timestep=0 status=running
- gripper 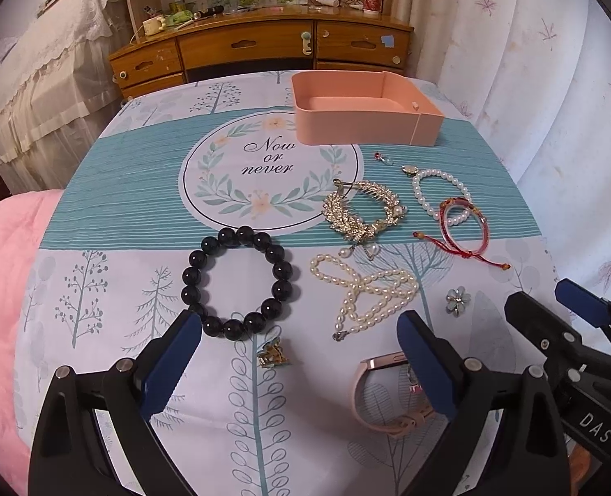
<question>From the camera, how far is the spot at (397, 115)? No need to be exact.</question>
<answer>around 240 millimeters</answer>
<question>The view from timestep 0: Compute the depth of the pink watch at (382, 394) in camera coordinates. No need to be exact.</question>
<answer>around 148 millimeters</answer>
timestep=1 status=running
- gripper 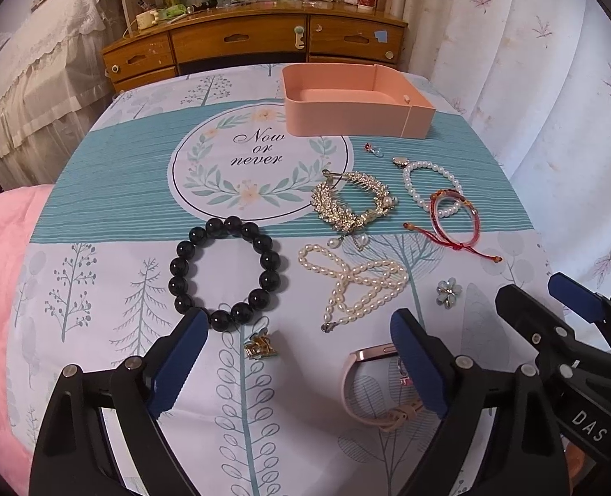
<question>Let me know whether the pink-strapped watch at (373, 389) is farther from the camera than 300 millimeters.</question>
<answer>no</answer>
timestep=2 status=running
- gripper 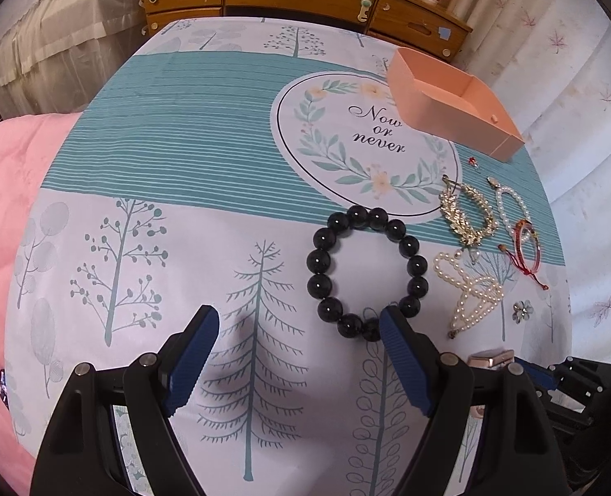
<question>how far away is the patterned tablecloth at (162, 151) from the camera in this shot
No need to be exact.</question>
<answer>around 173 millimeters</answer>
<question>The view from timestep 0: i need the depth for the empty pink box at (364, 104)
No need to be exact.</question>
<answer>around 324 millimeters</answer>
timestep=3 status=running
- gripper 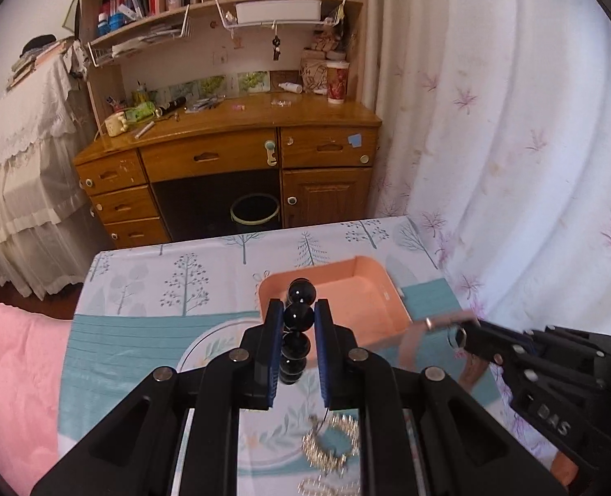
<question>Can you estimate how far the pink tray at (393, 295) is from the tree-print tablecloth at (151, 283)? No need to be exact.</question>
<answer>around 383 millimeters</answer>
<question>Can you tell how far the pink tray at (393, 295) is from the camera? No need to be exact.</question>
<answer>around 322 millimeters</answer>
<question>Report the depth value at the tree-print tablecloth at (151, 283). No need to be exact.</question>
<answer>around 371 millimeters</answer>
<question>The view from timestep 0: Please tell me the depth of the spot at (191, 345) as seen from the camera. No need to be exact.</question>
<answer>around 94 millimeters</answer>
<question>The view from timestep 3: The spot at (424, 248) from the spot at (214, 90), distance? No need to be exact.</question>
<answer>around 1194 millimeters</answer>
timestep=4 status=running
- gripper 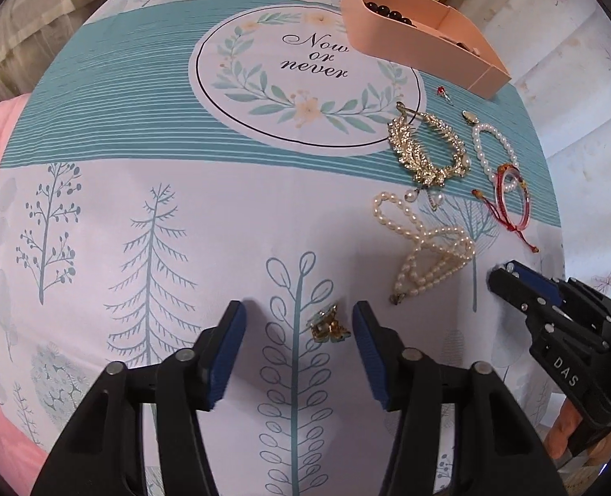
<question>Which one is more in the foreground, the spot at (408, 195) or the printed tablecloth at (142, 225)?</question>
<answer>the printed tablecloth at (142, 225)</answer>
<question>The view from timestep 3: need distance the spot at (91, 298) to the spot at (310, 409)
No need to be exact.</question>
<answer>around 415 millimeters</answer>
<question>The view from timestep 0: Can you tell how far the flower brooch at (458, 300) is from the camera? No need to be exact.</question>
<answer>around 179 millimeters</answer>
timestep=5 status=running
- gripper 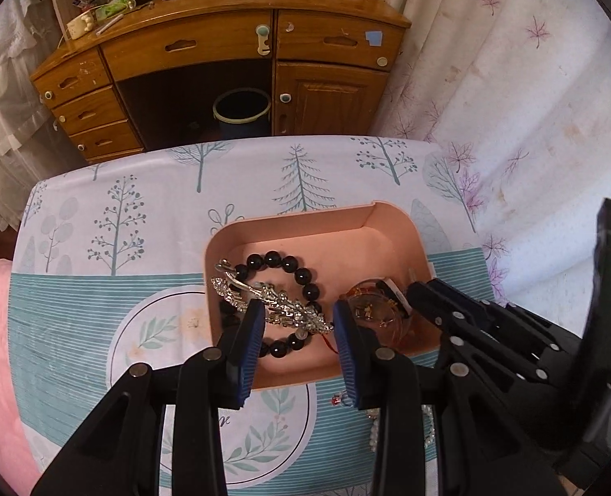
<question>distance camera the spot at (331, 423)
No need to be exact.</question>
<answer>around 184 millimeters</answer>
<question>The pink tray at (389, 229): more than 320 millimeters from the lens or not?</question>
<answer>no</answer>
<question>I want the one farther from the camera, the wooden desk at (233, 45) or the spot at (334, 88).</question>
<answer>the spot at (334, 88)</answer>
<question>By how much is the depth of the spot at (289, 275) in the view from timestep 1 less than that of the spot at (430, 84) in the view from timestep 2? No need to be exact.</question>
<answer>95 millimeters</answer>
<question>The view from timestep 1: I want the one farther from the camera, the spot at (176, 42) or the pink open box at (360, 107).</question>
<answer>the spot at (176, 42)</answer>
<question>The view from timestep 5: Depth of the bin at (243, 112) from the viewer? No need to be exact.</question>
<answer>around 876 millimeters</answer>
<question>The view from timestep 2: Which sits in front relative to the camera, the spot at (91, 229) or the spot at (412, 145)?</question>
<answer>the spot at (91, 229)</answer>
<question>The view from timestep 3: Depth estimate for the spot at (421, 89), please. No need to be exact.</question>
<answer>around 536 millimeters</answer>
